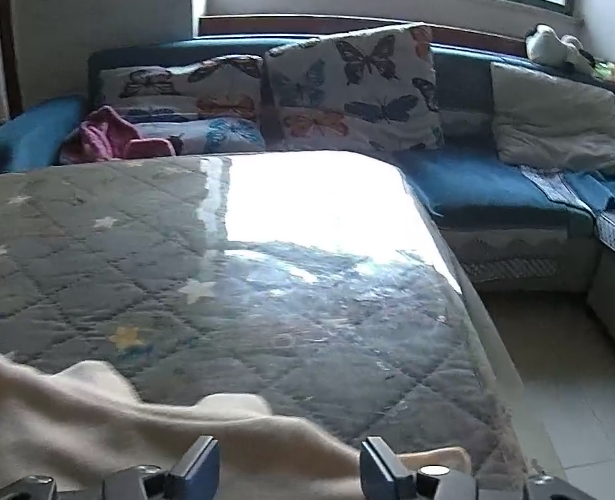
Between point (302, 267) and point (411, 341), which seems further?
point (302, 267)

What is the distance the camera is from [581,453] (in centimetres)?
98.4

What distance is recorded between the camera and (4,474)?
0.493ft

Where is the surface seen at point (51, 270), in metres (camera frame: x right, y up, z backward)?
(-0.186, -0.010, -0.329)

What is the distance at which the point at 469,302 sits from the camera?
308 mm

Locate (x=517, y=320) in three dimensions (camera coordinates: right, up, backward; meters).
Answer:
(0.657, -0.203, -1.445)

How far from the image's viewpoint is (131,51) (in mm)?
1733

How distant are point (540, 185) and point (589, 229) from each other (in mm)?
238

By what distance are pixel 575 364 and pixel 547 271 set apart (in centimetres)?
31.1

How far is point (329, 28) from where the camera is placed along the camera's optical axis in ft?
6.964

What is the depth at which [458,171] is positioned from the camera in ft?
5.227

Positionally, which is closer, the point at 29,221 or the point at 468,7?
the point at 29,221

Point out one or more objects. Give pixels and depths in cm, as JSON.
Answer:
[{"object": "blue sofa", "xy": [509, 185], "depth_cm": 149.7}]

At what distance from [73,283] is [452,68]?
1.843 meters

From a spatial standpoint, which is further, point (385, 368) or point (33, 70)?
point (33, 70)

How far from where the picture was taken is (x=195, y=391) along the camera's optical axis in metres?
0.229

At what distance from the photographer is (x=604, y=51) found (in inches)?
87.74

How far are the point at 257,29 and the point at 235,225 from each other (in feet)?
6.416
